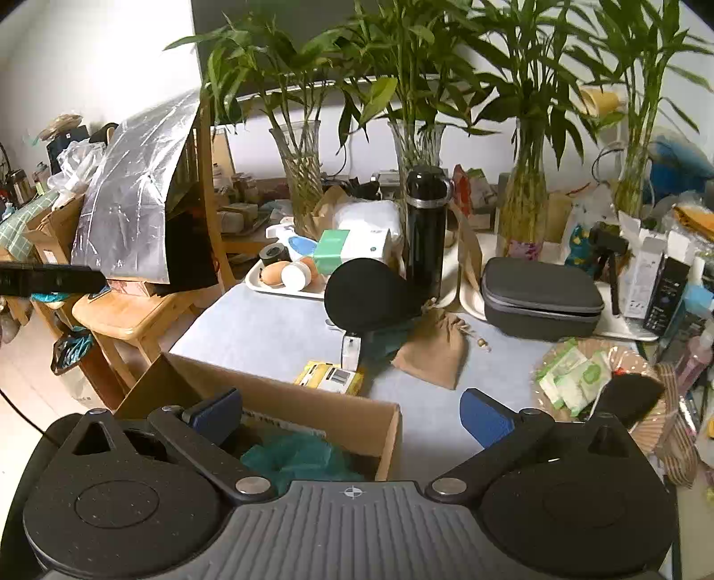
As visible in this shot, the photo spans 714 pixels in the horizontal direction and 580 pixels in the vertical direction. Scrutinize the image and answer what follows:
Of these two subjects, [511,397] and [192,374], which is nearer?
[192,374]

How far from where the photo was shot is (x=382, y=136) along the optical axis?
1.064 m

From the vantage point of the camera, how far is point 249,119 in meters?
1.180

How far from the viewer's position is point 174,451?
66 mm

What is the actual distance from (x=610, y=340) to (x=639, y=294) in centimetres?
10.5

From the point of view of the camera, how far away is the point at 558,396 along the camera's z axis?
0.384 m

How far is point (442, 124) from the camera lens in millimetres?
521

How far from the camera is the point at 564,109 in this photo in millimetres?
420

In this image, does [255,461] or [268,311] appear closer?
[255,461]

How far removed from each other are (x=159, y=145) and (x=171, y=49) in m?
0.769

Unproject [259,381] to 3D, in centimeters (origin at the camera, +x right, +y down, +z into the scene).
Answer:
(-8.2, 6.4, 28.4)

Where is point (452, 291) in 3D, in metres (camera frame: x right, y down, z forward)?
(0.182, -0.033, 0.592)

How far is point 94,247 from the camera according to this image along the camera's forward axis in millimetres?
740

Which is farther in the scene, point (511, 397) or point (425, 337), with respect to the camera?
point (425, 337)

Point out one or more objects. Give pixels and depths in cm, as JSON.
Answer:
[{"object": "black bottle", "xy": [424, 232], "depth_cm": 50.5}, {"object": "round black cushion", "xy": [366, 295], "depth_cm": 46.6}, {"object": "pale blue table", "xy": [263, 330], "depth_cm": 57.6}, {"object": "grey zip case", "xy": [540, 297], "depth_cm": 45.2}, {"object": "cardboard box", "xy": [286, 402], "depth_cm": 28.6}, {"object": "tan drawstring pouch", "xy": [435, 350], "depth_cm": 48.4}]

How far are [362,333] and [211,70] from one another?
0.553 m

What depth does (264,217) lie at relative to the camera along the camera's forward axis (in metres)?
1.134

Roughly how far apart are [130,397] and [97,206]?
0.815 meters
